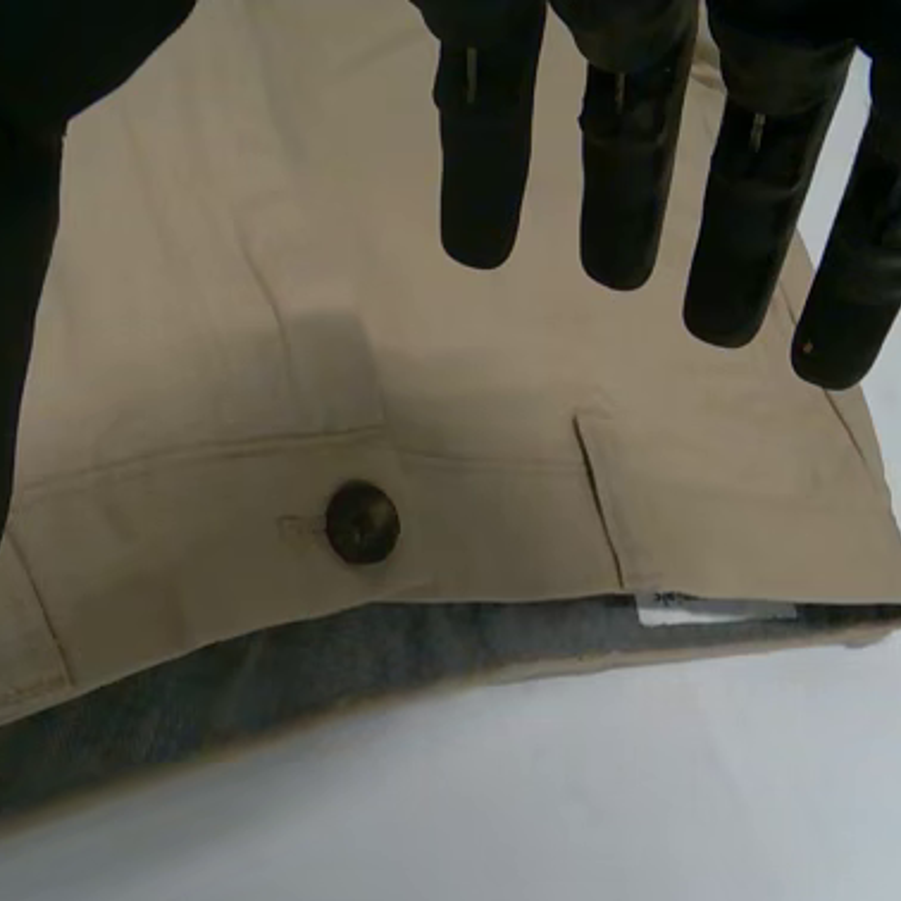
Prompt: I'd like to know the width of the dark button @ (x=358, y=518). [metres] Number only.
Response: 0.017

Prompt: Looking at this photo, what's the depth of the small white label @ (x=661, y=609), in metres? Number only.
Response: 0.270

Prompt: What's the distance from my viewpoint to the dark button @ (x=358, y=518), in metres? Number only.
Response: 0.204

